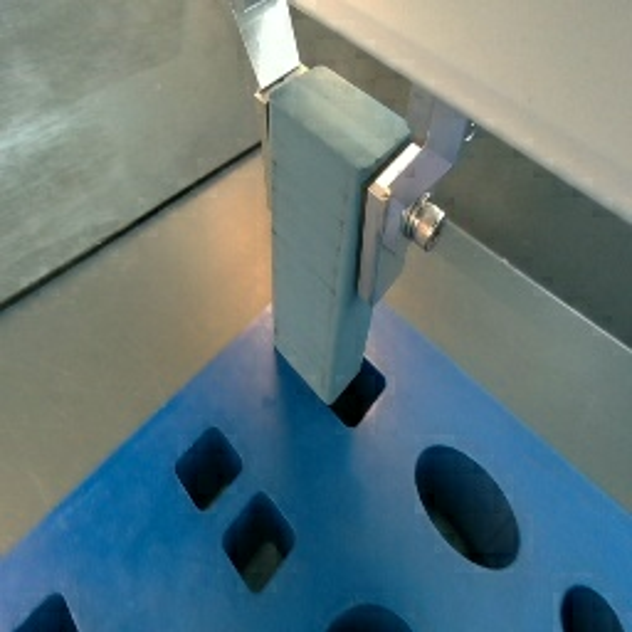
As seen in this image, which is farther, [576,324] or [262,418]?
[576,324]

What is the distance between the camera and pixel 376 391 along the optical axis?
0.654 ft

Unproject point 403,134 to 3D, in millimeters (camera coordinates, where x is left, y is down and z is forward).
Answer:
(-26, -38, 107)

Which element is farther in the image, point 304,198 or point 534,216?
point 534,216

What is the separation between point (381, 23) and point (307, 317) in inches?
3.26

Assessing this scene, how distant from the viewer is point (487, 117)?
7.5 centimetres

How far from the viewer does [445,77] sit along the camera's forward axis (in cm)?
7.8

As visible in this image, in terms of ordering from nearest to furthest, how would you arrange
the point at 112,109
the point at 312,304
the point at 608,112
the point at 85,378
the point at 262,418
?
the point at 608,112 < the point at 312,304 < the point at 262,418 < the point at 85,378 < the point at 112,109

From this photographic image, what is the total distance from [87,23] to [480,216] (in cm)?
33.5

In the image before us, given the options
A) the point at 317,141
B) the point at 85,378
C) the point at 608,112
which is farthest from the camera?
the point at 85,378

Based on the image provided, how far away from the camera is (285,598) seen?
141 mm

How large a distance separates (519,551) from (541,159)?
12.8 cm

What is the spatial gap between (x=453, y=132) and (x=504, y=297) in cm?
21.8

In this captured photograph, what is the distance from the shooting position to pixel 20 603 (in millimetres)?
139

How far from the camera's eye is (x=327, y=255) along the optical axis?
0.13 metres

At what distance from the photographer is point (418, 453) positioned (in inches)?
6.70

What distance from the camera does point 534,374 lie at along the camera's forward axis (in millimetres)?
250

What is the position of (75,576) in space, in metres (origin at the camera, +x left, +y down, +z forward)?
(0.088, 0.074, 0.143)

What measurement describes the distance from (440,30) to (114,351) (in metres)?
0.24

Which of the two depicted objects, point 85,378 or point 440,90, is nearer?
point 440,90

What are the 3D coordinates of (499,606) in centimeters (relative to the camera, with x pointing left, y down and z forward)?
(-7.1, 8.1, 14.1)

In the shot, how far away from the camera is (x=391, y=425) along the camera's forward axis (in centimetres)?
17.7

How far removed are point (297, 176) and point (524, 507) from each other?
13.7cm
